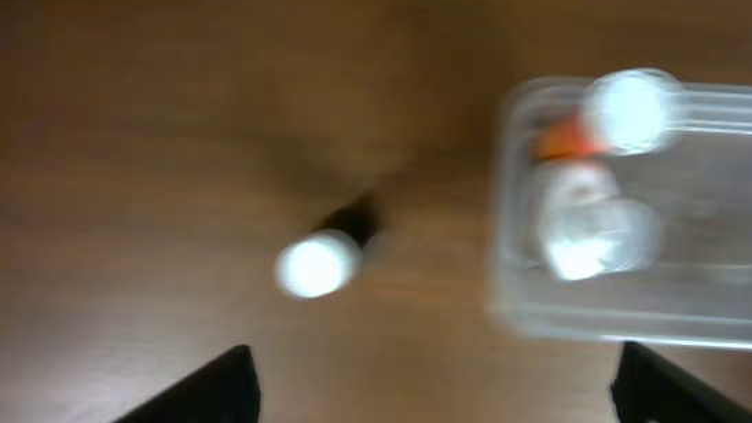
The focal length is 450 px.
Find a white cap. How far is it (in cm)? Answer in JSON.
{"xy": [319, 263], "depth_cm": 21.6}
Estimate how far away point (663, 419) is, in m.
0.076
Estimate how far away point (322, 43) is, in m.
0.313
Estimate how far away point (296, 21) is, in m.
0.312
